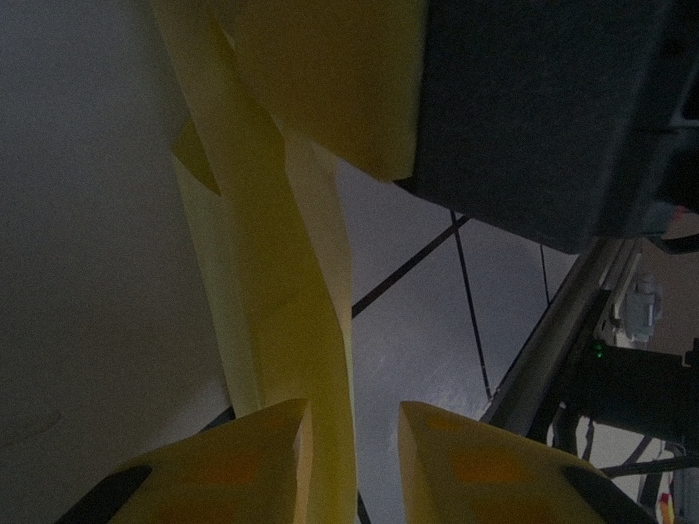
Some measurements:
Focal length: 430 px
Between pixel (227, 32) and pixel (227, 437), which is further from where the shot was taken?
Pixel (227, 32), I'd say.
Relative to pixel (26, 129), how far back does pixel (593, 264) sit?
30.8 cm, approximately.
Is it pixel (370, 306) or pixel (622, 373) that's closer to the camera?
Pixel (370, 306), by the look of it.
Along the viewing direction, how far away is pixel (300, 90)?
7.0 cm, roughly.
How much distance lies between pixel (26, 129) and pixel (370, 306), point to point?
About 10.7 cm apart.
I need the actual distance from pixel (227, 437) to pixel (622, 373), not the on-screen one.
About 32.7 cm apart.
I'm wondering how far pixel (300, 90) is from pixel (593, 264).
Close to 39.0 cm.
